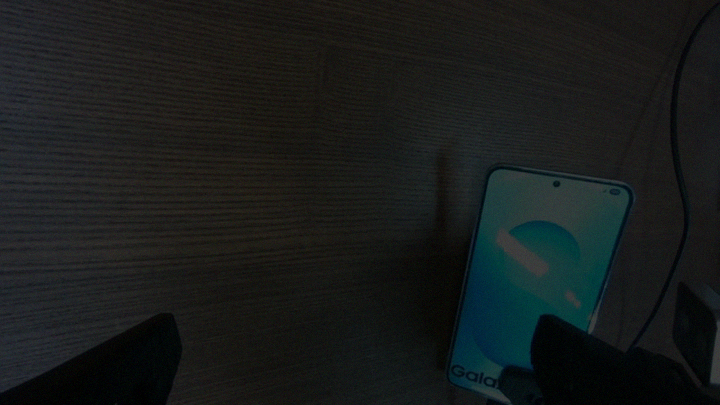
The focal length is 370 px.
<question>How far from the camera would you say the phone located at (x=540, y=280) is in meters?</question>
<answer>0.199</answer>
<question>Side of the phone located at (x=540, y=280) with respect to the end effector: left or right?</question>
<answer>right</answer>
